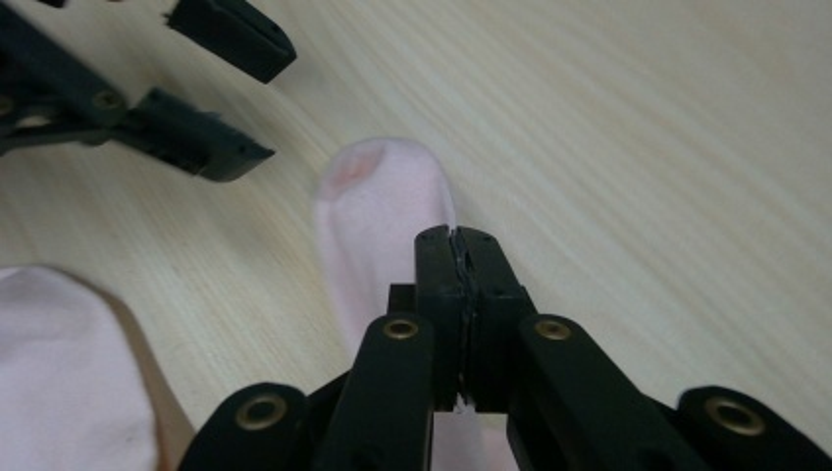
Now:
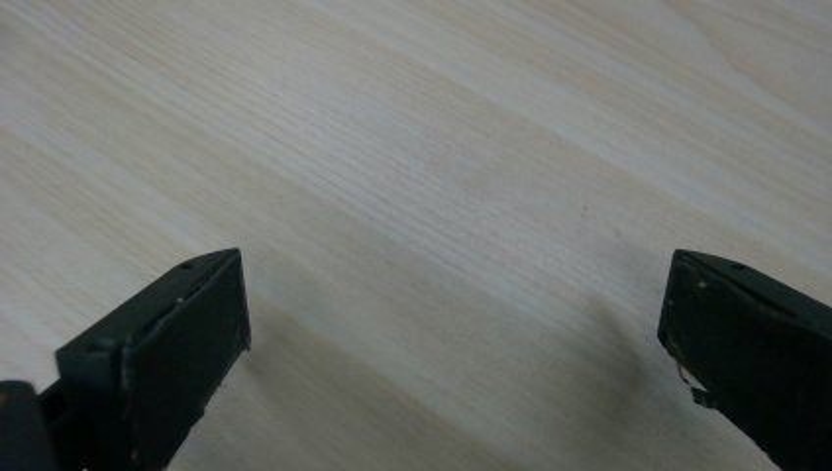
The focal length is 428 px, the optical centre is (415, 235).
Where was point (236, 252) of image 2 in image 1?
on the gripper
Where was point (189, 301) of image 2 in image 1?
on the gripper
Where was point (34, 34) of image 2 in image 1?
out of view
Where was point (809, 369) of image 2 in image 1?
on the gripper
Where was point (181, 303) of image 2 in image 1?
on the gripper
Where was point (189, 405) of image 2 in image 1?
on the gripper
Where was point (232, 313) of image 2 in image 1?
on the gripper
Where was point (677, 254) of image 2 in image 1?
on the gripper
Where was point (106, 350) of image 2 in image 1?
on the gripper
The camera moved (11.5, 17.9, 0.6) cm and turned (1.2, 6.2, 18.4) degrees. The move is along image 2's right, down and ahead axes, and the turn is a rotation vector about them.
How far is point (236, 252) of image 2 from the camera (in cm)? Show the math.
In image 1: it moves with the camera, so can't triangulate
Depth ≈ 8.3 cm
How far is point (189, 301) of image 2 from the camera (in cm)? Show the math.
In image 1: it moves with the camera, so can't triangulate
Depth ≈ 6.6 cm
